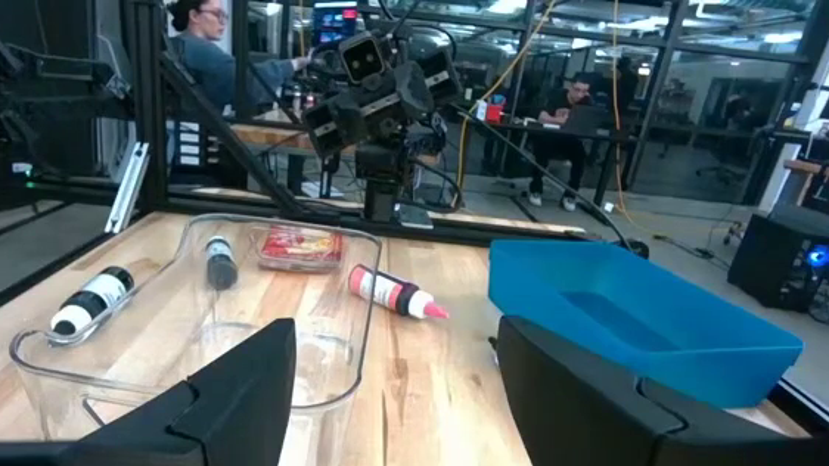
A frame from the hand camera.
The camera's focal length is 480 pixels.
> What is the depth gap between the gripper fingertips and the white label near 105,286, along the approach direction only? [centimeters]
30.9 centimetres
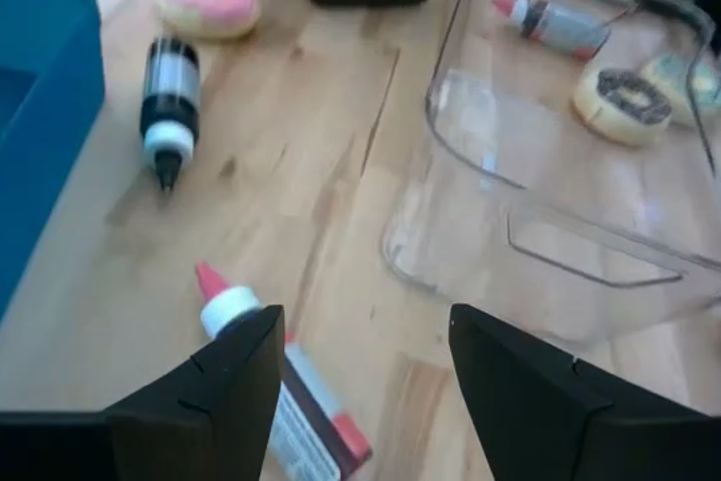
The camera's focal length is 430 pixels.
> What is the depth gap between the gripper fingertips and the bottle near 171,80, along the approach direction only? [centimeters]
18.7 centimetres
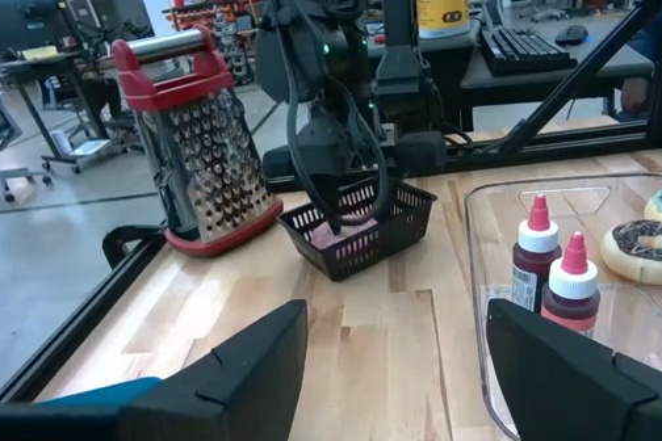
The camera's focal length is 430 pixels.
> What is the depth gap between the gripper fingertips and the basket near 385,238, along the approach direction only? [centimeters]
33.2 centimetres
